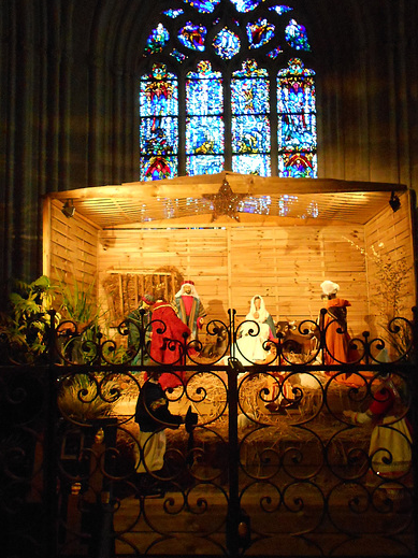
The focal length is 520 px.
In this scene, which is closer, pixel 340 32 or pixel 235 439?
pixel 235 439

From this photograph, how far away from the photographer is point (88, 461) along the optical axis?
182 inches

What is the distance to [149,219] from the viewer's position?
967cm

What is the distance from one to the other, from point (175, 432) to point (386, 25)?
8336mm

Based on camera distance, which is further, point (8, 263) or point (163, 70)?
point (163, 70)

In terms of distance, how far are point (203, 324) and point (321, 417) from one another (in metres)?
3.24

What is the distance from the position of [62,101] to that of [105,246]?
2687 millimetres

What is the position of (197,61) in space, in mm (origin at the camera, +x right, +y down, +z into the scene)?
(-247, -4562, 11135)

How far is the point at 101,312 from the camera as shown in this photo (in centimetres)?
965

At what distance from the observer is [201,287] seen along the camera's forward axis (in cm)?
982

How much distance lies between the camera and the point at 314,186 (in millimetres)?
7371

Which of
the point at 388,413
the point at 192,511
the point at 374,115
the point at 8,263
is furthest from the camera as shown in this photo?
the point at 374,115

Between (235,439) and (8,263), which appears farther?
(8,263)

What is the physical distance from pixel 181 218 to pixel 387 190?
12.7ft

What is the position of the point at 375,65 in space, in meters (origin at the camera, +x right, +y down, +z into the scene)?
(3.11, -3.98, 9.85)

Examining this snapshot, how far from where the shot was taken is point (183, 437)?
5.94 m

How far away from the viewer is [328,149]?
10.2 metres

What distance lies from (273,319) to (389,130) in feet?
13.2

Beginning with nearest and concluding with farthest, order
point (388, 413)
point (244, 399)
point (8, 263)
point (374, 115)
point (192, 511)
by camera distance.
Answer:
point (192, 511) → point (388, 413) → point (244, 399) → point (8, 263) → point (374, 115)

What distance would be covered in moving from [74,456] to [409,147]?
25.5ft

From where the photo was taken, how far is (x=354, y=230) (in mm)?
9682

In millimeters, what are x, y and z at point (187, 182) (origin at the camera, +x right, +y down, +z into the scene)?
(-300, -1352, 7377)

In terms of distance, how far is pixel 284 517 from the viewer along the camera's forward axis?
4676 millimetres
